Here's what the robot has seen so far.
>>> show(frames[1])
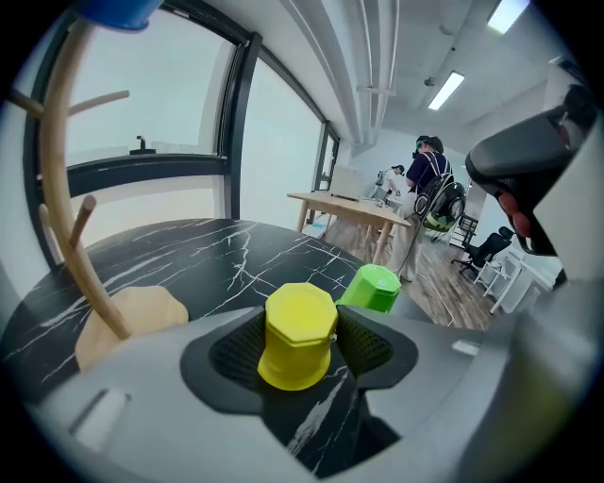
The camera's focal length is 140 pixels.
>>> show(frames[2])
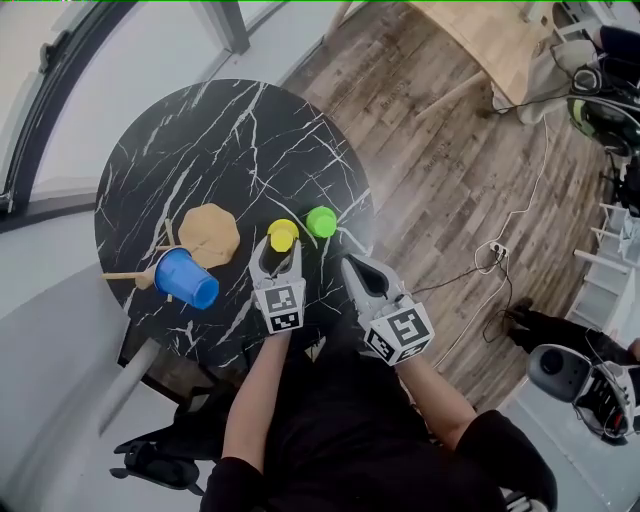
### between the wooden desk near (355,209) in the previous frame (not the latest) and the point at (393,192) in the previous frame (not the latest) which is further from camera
point at (393,192) in the previous frame (not the latest)

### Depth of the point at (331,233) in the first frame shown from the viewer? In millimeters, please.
2483

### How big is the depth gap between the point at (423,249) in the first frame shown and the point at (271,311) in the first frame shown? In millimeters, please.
2283

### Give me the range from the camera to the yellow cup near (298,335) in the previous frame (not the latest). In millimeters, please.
69

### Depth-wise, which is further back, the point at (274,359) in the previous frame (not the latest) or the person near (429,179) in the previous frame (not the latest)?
person near (429,179) in the previous frame (not the latest)

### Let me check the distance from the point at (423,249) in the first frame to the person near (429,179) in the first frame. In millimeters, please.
2083

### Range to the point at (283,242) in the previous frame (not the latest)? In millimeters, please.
333

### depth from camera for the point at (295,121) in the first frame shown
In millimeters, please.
1235

